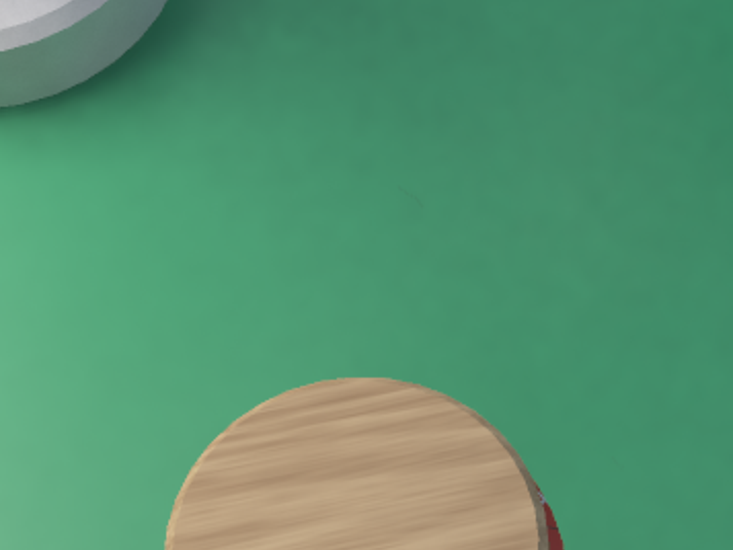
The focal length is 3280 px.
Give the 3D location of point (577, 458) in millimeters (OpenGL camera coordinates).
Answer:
(53, -46, -824)

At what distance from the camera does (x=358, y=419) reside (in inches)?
27.18

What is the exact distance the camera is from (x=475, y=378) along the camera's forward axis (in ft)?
2.75

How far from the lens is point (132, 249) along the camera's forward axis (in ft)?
2.83

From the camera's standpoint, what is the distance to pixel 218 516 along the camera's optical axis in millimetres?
682

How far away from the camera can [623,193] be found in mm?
859

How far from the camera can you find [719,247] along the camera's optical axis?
0.85 m

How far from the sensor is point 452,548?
0.68 m

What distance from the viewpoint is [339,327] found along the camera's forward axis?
2.779ft

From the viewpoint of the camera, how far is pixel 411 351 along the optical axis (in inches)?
33.15
